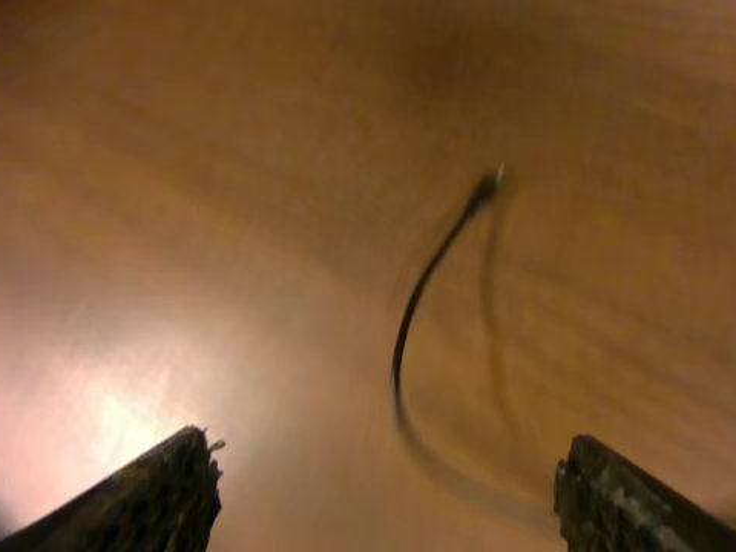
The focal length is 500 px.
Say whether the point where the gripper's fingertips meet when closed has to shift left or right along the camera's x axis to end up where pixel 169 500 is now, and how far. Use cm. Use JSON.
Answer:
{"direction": "left", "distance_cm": 3.6}

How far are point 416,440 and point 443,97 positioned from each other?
7.84 inches

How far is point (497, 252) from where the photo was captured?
0.267 metres

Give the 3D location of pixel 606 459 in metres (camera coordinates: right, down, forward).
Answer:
(0.039, 0.030, 0.078)

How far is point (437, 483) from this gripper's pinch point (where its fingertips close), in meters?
0.184

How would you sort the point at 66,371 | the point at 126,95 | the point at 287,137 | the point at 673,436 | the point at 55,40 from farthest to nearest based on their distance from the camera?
the point at 55,40, the point at 126,95, the point at 66,371, the point at 287,137, the point at 673,436

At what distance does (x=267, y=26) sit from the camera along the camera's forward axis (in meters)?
0.363

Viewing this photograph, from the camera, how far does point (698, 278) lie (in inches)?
8.90

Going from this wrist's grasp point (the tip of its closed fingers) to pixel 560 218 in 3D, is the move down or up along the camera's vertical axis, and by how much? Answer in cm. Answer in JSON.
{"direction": "up", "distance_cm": 6.5}

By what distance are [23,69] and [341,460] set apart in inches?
18.62

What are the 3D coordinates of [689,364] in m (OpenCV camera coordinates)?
(0.148, 0.041, 0.222)

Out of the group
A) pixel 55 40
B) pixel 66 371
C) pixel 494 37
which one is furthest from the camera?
pixel 55 40

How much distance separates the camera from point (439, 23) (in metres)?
0.306

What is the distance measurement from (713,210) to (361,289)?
0.186m

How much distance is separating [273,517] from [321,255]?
0.159m

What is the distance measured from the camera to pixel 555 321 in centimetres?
24.9

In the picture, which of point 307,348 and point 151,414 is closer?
point 307,348

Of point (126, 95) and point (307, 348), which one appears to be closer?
point (307, 348)

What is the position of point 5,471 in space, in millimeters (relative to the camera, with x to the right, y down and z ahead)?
(-282, 152, 398)

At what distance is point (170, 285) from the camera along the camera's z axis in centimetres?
35.9

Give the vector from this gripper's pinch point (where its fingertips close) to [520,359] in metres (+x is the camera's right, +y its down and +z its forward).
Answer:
(0.074, 0.008, 0.158)

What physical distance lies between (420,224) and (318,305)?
80mm

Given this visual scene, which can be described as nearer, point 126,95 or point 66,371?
point 66,371

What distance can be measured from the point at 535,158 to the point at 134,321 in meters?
0.296

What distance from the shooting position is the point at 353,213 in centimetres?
30.8

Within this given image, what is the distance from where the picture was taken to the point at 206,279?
0.347m

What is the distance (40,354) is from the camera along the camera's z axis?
0.403 metres
